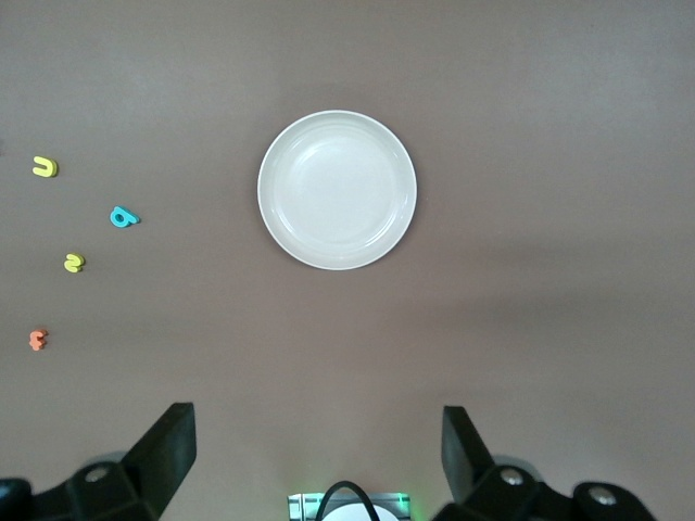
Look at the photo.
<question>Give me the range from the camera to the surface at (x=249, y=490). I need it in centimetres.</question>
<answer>67.4 centimetres.</answer>
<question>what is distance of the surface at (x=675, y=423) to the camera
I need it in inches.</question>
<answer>25.0 inches.</answer>
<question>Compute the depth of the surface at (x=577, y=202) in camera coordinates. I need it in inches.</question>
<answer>21.7 inches.</answer>
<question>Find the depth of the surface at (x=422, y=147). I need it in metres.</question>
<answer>0.533 metres.</answer>
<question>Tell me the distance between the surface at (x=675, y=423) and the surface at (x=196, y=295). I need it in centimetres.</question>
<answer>74.2 centimetres.</answer>
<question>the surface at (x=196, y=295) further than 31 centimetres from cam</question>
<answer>Yes.</answer>
